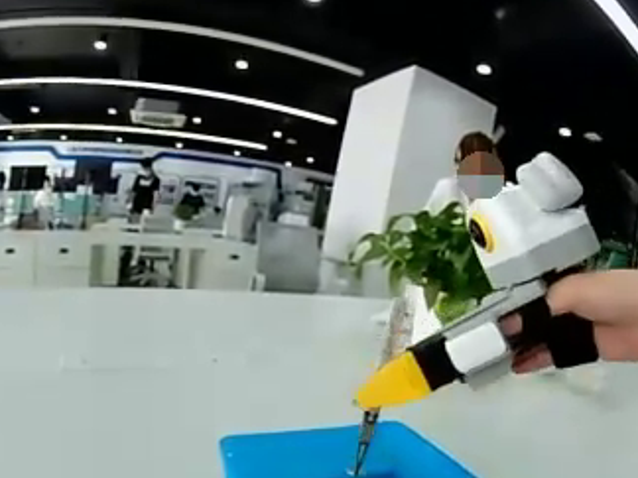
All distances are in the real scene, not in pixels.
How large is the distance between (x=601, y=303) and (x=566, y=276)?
2.8 cm

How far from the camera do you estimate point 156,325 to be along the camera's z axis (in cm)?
73.0

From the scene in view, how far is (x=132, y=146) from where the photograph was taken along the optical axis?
470.6cm

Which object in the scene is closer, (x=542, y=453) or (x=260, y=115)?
(x=542, y=453)

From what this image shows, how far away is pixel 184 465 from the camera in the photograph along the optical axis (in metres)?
0.312

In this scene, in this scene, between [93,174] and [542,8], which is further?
[93,174]

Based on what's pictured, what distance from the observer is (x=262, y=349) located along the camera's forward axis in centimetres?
67.5

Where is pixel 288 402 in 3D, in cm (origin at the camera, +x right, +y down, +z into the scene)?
(-4.1, 19.5, 47.6)

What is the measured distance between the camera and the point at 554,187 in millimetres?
222

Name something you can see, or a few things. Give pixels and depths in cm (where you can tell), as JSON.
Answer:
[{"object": "counter", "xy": [42, 425]}, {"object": "tweezers", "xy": [363, 447], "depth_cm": 24.1}]

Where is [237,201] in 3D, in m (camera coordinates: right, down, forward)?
(-0.666, -0.322, 3.351)

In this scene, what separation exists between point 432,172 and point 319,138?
2187mm

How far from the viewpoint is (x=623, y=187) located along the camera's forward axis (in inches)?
68.26

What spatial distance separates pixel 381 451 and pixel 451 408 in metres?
0.229

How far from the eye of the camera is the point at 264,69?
3928mm

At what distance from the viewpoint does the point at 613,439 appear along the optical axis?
0.431 meters

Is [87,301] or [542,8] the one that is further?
[542,8]

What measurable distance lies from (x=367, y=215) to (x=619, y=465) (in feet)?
9.629
